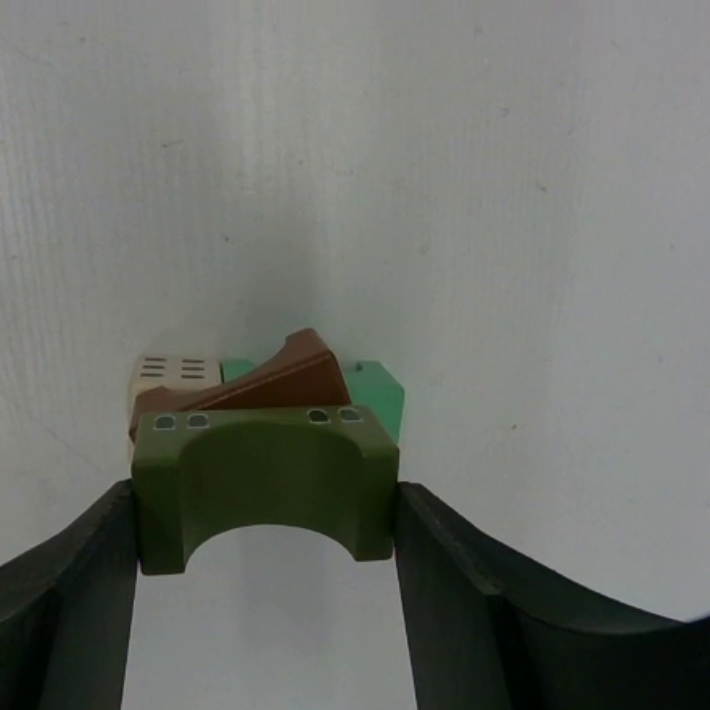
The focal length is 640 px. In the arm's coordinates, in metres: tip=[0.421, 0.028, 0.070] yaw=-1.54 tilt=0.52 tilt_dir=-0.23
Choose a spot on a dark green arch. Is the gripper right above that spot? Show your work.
Dark green arch: pixel (266, 477)
Where the gripper would land: (270, 462)
Offset right in the picture ≈ 0.000 m
Offset up in the picture ≈ -0.004 m
Picture right, in the arm's axes = (cos(yaw), sin(yaw)) = (cos(-1.54), sin(-1.54)) = (0.031, -1.000)
Picture up, in the arm's axes = (-sin(yaw), cos(yaw)) = (1.000, 0.031)
Move = offset right × picture right + offset up × picture up = 0.000 × (0.031, -1.000) + (-0.004) × (1.000, 0.031) = (-0.004, 0.000) m
New position = tip + move = (0.421, 0.028) + (-0.004, 0.000) = (0.417, 0.028) m
Distance to move = √((-0.004)² + 0.000²) = 0.004 m
Lined up (within 0.02 m)? 0.004 < 0.02, so yes
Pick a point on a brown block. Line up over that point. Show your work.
Brown block: pixel (276, 379)
Where the gripper would land: (270, 462)
Offset right in the picture ≈ 0.005 m
Offset up in the picture ≈ 0.014 m
Picture right, in the arm's axes = (cos(yaw), sin(yaw)) = (cos(-1.54), sin(-1.54)) = (0.031, -1.000)
Picture up, in the arm's axes = (-sin(yaw), cos(yaw)) = (1.000, 0.031)
Move = offset right × picture right + offset up × picture up = 0.005 × (0.031, -1.000) + 0.014 × (1.000, 0.031) = (0.014, -0.005) m
New position = tip + move = (0.421, 0.028) + (0.014, -0.005) = (0.435, 0.023) m
Distance to move = √(0.014² + (-0.005)²) = 0.015 m
Already lined up (within 0.02 m)? 0.015 < 0.02, so yes
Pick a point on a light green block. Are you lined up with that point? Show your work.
Light green block: pixel (375, 387)
Where the gripper would land: (270, 462)
Offset right in the picture ≈ 0.042 m
Offset up in the picture ≈ -0.001 m
Picture right, in the arm's axes = (cos(yaw), sin(yaw)) = (cos(-1.54), sin(-1.54)) = (0.031, -1.000)
Picture up, in the arm's axes = (-sin(yaw), cos(yaw)) = (1.000, 0.031)
Move = offset right × picture right + offset up × picture up = 0.042 × (0.031, -1.000) + (-0.001) × (1.000, 0.031) = (0.000, -0.042) m
New position = tip + move = (0.421, 0.028) + (0.000, -0.042) = (0.421, -0.014) m
Distance to move = √(0.000² + (-0.042)²) = 0.042 m
Lined up (within 0.02 m)? 0.042 ≥ 0.02, so no
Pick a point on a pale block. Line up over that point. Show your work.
Pale block: pixel (173, 371)
Where the gripper would land: (270, 462)
Offset right in the picture ≈ -0.024 m
Offset up in the picture ≈ 0.004 m
Picture right, in the arm's axes = (cos(yaw), sin(yaw)) = (cos(-1.54), sin(-1.54)) = (0.031, -1.000)
Picture up, in the arm's axes = (-sin(yaw), cos(yaw)) = (1.000, 0.031)
Move = offset right × picture right + offset up × picture up = -0.024 × (0.031, -1.000) + 0.004 × (1.000, 0.031) = (0.003, 0.024) m
New position = tip + move = (0.421, 0.028) + (0.003, 0.024) = (0.424, 0.052) m
Distance to move = √(0.003² + 0.024²) = 0.024 m
Already lined up (within 0.02 m)? 0.024 ≥ 0.02, so no
